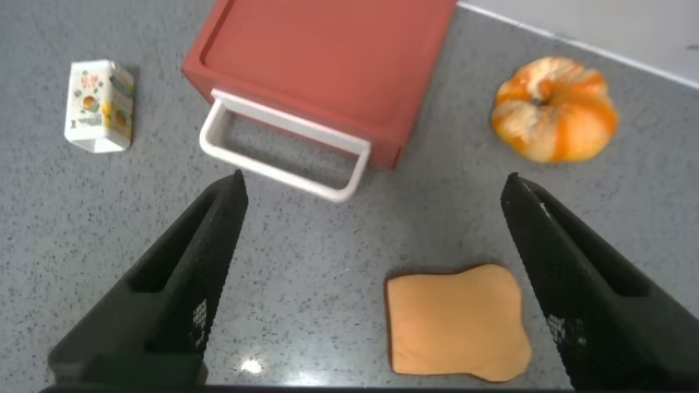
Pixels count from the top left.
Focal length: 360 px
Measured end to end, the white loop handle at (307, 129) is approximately 6 in.
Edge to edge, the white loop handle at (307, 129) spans 2 in.
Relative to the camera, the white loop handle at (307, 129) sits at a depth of 12 in.
